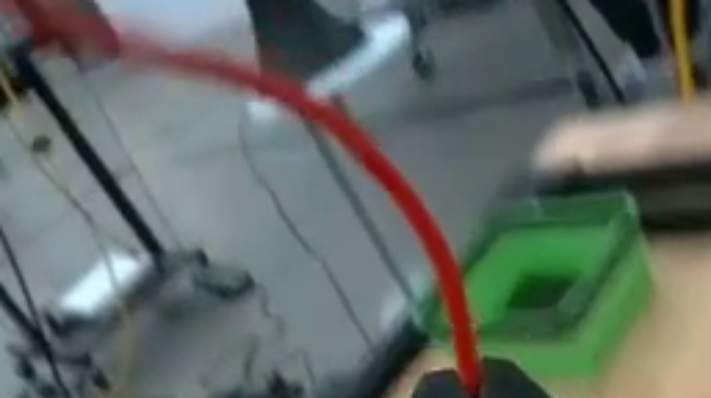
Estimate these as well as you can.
[request] Tell me how far into the scene pixel 607,393 sits, measured from the camera. Round it.
[reply] Approx. 0.5 metres
[request] How far away from the viewer does pixel 253,250 sit? Round it.
[reply] Approx. 3.0 metres
[request] If I'm looking through this camera, how far away is pixel 485,147? Round it.
[reply] Approx. 2.8 metres
[request] What's the depth of pixel 294,349 in this frame? Round it.
[reply] Approx. 2.3 metres
[request] is pixel 651,9 nearer to camera compared to pixel 161,280
[reply] Yes
[request] Less than 2 metres between the lens and pixel 269,244?
[reply] No
[request] I need the actual distance from pixel 651,9 to pixel 269,244, not the on-screen one. Round it.
[reply] Approx. 1.4 metres
